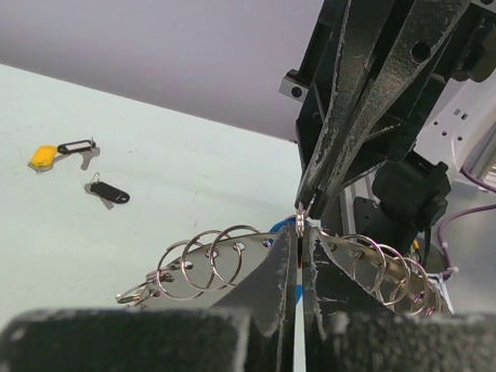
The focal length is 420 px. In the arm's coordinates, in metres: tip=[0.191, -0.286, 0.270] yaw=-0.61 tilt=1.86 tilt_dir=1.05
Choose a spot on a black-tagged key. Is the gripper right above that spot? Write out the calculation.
Black-tagged key: pixel (109, 194)
Going straight down, the gripper lands: below the picture
Gap right in the picture ≈ -0.172 m
Gap up in the picture ≈ 0.306 m
Picture right, in the arm's axes = (cos(yaw), sin(yaw)) = (cos(-0.61), sin(-0.61)) = (0.820, -0.573)
Picture up, in the arm's axes = (-sin(yaw), cos(yaw)) = (0.573, 0.820)
Move = gap right × picture right + gap up × picture up = -0.172 × (0.820, -0.573) + 0.306 × (0.573, 0.820) = (0.034, 0.349) m
New position = tip + move = (0.191, -0.286) + (0.034, 0.349) = (0.225, 0.063) m
Length of the move = √(0.034² + 0.349²) = 0.351 m
Lined up (within 0.02 m)? 0.351 ≥ 0.02, so no
